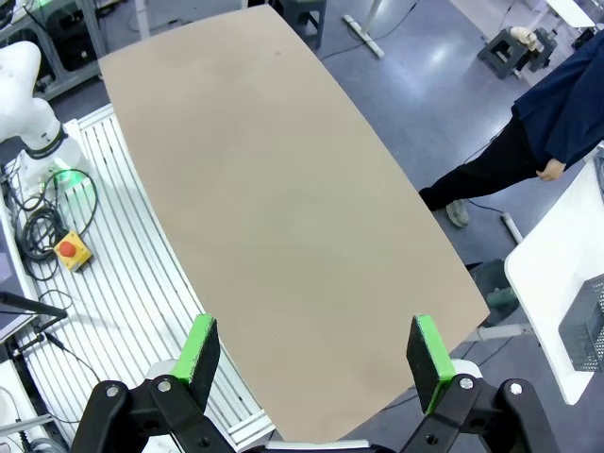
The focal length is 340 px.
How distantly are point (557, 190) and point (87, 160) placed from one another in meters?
3.034

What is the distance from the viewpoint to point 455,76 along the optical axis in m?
2.378

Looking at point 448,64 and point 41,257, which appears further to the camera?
point 448,64

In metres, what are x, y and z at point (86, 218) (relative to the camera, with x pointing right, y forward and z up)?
(-0.591, 0.802, 0.043)

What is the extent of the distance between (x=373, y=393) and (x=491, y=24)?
13.299 ft

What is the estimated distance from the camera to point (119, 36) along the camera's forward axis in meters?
1.872

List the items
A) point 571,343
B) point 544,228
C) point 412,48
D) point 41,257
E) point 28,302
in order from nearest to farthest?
1. point 28,302
2. point 41,257
3. point 571,343
4. point 544,228
5. point 412,48

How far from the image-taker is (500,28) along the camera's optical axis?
9.716 feet

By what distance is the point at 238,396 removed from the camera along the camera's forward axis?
75.3cm

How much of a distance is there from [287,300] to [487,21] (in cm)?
399.1

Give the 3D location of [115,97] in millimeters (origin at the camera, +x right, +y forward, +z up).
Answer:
(-506, 774, 368)

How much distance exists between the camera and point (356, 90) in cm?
208.9

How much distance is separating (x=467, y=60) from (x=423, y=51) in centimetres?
49.0

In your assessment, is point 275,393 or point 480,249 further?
point 480,249

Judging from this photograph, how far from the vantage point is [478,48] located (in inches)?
104.47

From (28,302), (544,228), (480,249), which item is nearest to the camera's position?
(28,302)

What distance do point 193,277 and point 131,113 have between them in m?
0.465

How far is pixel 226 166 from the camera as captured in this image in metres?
0.775

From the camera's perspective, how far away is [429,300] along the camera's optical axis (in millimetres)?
772

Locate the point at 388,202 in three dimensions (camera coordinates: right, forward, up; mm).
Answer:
(210, 829, 79)

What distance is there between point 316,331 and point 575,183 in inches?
46.97

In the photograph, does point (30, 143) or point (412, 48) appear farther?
point (412, 48)

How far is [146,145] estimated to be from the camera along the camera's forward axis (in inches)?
29.63
